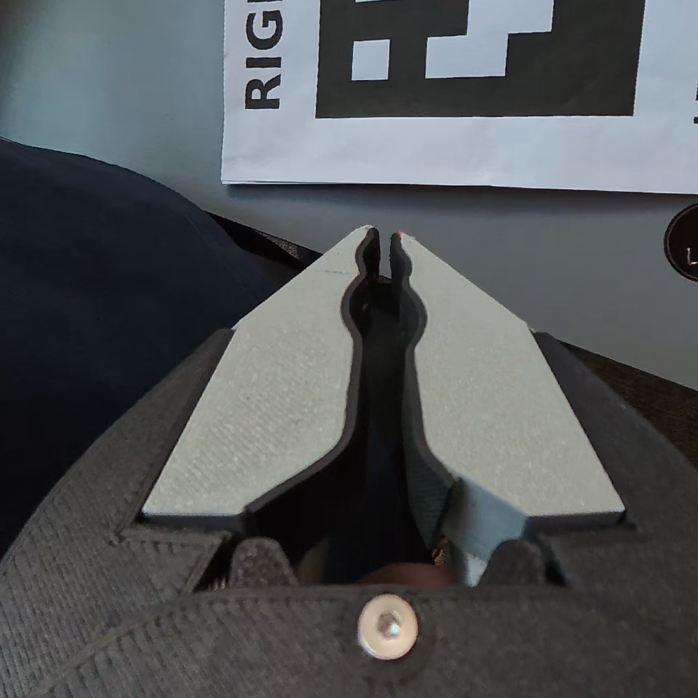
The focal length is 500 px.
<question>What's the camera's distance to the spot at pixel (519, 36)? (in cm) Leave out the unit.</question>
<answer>20.5</answer>
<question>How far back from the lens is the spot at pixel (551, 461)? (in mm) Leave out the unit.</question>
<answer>72</answer>
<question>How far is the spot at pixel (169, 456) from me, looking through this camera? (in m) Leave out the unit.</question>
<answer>0.076</answer>
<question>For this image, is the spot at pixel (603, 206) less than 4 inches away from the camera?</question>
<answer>No.</answer>
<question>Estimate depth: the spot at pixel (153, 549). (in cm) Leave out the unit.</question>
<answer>6.6</answer>
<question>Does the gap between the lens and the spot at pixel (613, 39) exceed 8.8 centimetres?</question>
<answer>Yes.</answer>
